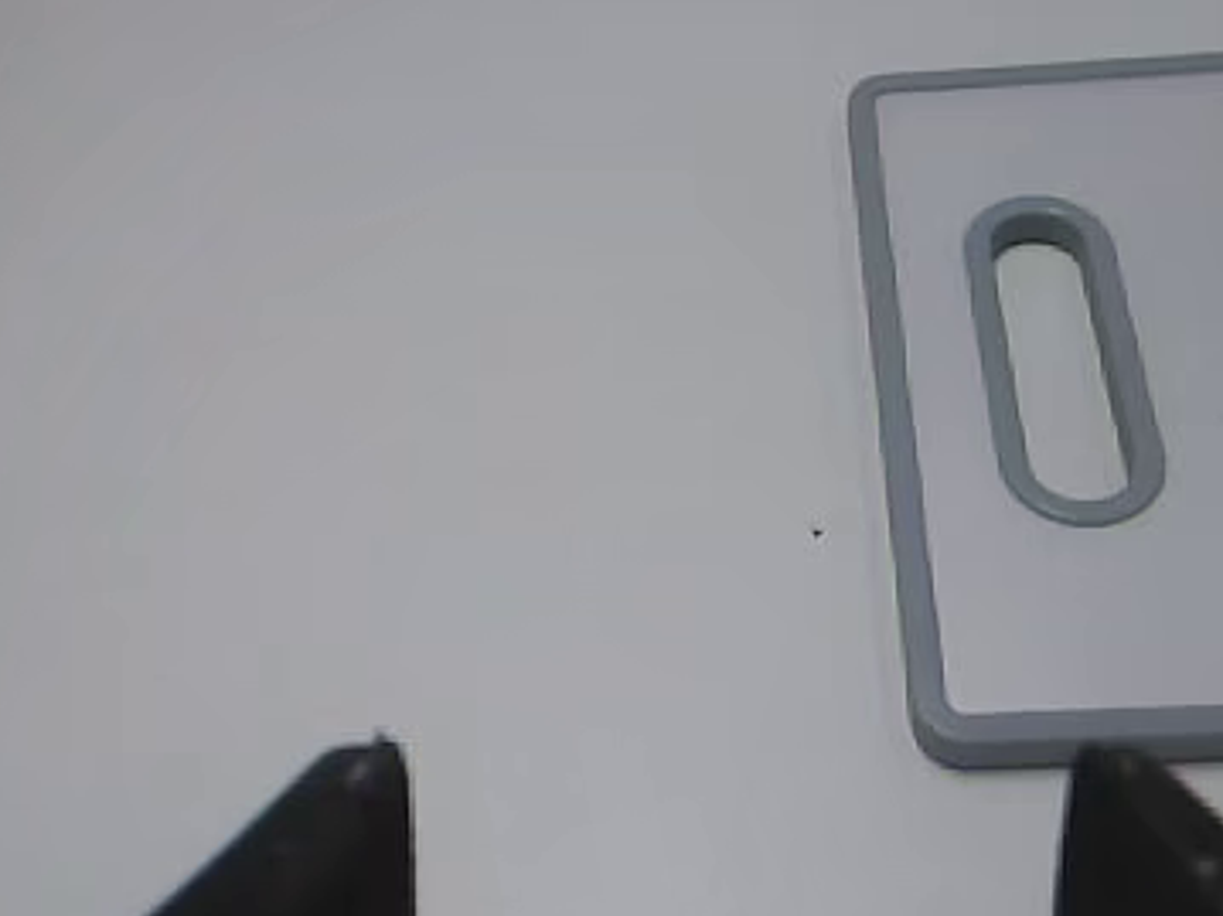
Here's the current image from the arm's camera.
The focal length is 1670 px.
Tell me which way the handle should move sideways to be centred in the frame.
Left
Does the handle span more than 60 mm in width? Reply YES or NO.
NO
